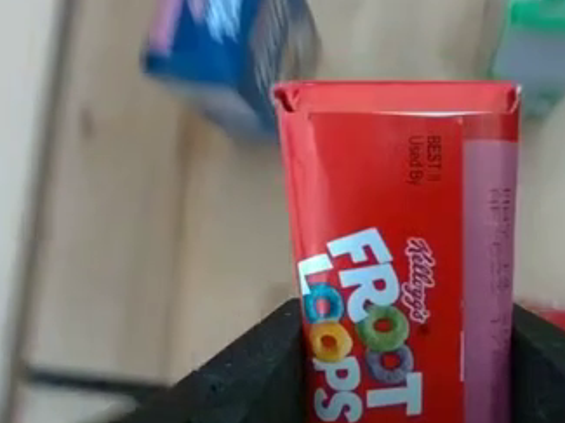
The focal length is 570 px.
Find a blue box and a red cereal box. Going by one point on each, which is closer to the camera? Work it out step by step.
Blue box: pixel (233, 42), depth ≈ 21.8 cm
Red cereal box: pixel (400, 148), depth ≈ 8.5 cm
Compare the depths: 8.5 < 21.8
Closer: red cereal box
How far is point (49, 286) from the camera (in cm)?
34.8
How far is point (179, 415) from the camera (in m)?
0.063
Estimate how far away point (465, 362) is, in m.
0.087
